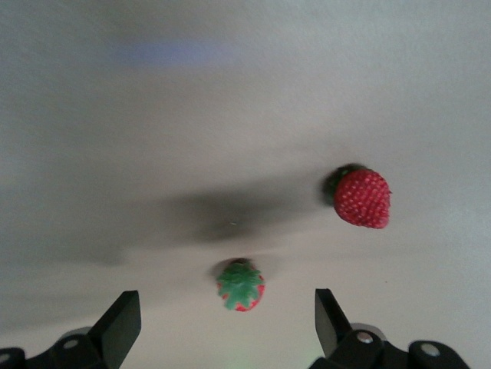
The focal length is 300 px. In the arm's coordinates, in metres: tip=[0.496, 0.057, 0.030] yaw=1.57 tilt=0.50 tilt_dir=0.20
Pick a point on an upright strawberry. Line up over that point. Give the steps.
Upright strawberry: pixel (239, 284)
Going straight down, the gripper lands at: (224, 246)
Offset right in the picture: about 0.008 m
Offset up in the picture: about -0.016 m
Picture right, in the arm's axes = (cos(yaw), sin(yaw)) = (cos(1.57), sin(1.57)) = (0.001, 1.000)
Picture up, in the arm's axes = (-sin(yaw), cos(yaw)) = (-1.000, 0.001)
Move = offset right * picture right + offset up * picture up = 0.008 * (0.001, 1.000) + (-0.016) * (-1.000, 0.001) = (0.016, 0.008) m
Goal = tip + move = (0.496, 0.057) + (0.016, 0.008) = (0.512, 0.065) m
Distance to move = sqrt(0.016^2 + 0.008^2) = 0.018 m
Lined up before the move (within 0.02 m)? 0.018 < 0.02, so yes
